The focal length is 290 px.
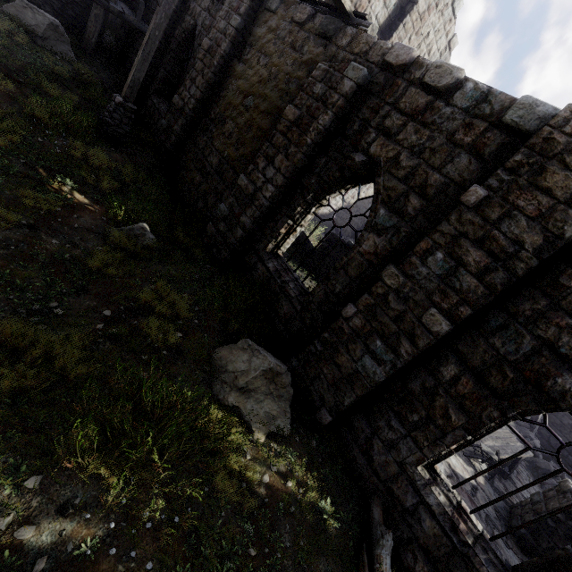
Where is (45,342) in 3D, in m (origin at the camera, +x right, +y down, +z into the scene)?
(-3.13, 0.74, 3.71)

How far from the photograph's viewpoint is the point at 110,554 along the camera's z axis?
2609 mm

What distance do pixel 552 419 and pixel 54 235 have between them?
1008 inches

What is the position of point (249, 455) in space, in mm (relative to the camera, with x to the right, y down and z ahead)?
(-518, 2424, 4094)

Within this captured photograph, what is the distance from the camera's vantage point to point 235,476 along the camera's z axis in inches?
147

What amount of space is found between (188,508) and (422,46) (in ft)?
56.9

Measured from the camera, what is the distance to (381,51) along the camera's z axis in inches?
231

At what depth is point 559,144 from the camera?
3762 mm

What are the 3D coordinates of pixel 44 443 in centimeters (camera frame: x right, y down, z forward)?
(-241, 157, 285)

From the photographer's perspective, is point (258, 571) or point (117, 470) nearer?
point (117, 470)

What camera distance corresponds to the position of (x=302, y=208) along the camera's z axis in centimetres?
679

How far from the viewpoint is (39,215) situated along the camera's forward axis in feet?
18.7

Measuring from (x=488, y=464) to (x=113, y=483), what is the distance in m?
10.6

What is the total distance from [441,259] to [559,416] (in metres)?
20.8

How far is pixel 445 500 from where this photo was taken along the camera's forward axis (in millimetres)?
4438

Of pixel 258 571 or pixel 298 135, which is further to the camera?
pixel 298 135

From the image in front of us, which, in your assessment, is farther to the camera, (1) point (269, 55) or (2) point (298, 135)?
(1) point (269, 55)

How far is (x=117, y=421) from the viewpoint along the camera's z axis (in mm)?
3213

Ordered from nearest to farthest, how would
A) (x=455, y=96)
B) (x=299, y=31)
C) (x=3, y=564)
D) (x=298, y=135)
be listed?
(x=3, y=564) → (x=455, y=96) → (x=298, y=135) → (x=299, y=31)

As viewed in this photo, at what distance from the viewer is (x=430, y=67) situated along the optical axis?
5227 millimetres

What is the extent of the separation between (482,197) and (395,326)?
231cm

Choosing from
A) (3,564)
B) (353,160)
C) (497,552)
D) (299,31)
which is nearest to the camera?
(3,564)

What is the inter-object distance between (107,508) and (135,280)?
372cm
